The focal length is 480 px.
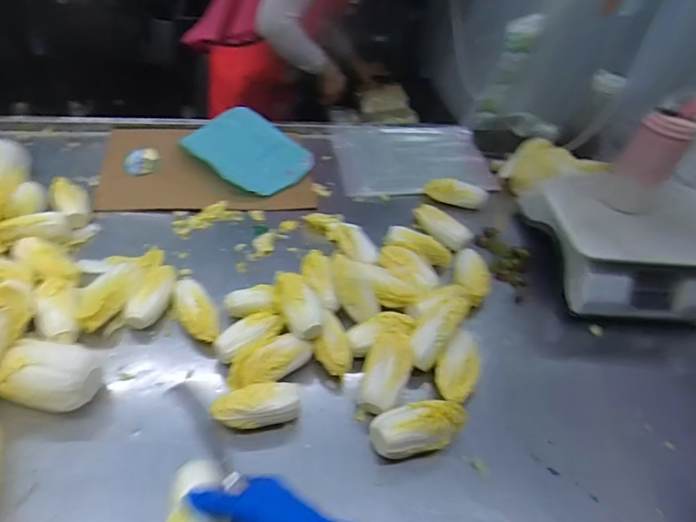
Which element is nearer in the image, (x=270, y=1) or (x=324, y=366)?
(x=324, y=366)

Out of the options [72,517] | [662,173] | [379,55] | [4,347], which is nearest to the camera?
[72,517]

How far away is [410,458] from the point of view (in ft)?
2.05

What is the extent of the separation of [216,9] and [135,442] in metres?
1.06

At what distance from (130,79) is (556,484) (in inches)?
98.84

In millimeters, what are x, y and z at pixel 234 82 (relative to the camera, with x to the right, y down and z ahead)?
(-304, -474, 1259)

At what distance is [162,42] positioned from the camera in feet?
7.52

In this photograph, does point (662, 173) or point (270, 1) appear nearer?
point (662, 173)

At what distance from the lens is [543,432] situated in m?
0.67

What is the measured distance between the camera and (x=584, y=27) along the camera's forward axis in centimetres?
110.7

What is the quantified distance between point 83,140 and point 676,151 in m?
1.11

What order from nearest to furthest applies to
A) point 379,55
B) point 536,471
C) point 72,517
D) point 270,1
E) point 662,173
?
point 72,517 → point 536,471 → point 662,173 → point 270,1 → point 379,55

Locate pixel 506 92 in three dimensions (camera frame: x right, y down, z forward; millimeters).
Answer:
(373, -403, 1202)

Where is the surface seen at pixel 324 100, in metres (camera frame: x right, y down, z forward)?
(-0.073, -0.463, 1.395)

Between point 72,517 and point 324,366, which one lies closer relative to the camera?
point 72,517

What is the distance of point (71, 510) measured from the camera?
51.0cm

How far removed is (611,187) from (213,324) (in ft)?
2.28

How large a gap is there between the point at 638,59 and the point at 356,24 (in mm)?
975

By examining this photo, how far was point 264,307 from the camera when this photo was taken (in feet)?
2.32

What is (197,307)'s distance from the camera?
2.236 ft

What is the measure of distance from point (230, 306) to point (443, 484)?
37.1 centimetres

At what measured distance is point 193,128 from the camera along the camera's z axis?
106.8 centimetres

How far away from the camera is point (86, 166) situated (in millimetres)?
958
